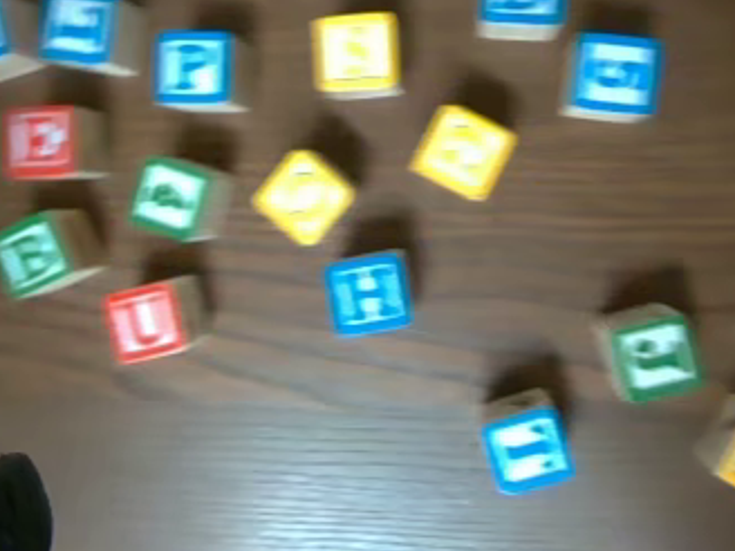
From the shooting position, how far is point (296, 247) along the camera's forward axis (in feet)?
1.094

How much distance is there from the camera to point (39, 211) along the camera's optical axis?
349mm

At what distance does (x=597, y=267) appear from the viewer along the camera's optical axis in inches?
12.40

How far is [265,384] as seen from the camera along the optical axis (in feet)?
1.122

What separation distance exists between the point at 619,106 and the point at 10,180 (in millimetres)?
280

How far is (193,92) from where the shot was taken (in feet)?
0.991

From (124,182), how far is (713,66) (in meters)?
0.269

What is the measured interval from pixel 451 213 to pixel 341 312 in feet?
0.219

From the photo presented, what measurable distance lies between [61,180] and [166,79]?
0.083 m

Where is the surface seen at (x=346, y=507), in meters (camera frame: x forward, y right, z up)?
(0.343, -0.009, -0.106)

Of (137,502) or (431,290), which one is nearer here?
(431,290)

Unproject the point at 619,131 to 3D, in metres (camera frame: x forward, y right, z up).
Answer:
(0.308, 0.109, 0.063)

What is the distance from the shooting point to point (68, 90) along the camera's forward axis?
0.341 meters

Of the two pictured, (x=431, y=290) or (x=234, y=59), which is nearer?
(x=234, y=59)

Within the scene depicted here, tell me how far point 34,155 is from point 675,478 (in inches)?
12.29

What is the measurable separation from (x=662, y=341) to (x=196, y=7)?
0.249 meters

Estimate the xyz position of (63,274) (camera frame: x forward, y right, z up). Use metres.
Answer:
(0.319, -0.131, 0.001)

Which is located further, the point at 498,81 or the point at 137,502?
the point at 137,502

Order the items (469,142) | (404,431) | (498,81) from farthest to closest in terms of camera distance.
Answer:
(404,431) > (498,81) > (469,142)

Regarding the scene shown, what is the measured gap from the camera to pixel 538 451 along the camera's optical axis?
296 mm

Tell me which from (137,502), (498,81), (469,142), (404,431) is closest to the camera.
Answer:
(469,142)

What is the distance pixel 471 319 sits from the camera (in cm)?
32.5

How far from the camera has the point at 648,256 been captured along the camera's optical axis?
0.311 meters
